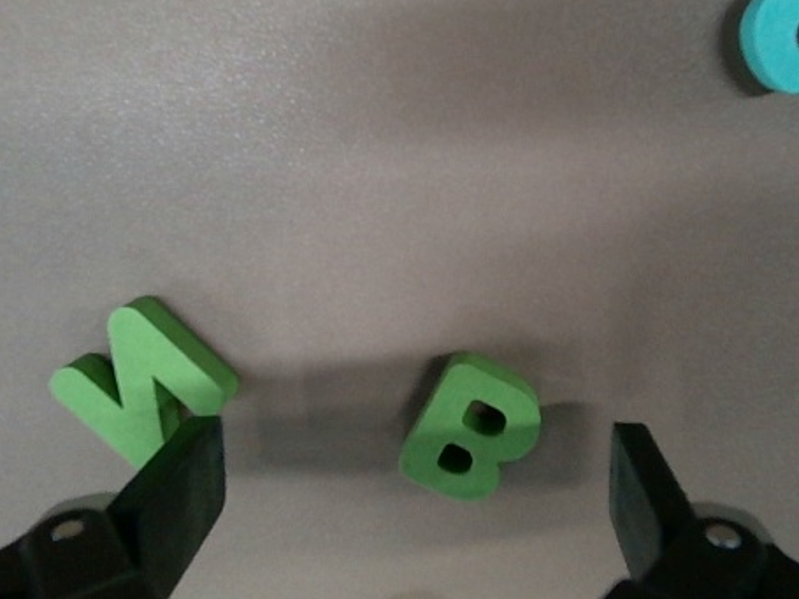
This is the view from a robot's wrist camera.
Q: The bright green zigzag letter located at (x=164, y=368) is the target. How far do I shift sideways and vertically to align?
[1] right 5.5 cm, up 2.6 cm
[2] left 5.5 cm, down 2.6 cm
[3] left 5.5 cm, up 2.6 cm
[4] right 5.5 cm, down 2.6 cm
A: [3] left 5.5 cm, up 2.6 cm
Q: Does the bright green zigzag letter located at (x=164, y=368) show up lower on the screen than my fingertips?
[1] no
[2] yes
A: [1] no
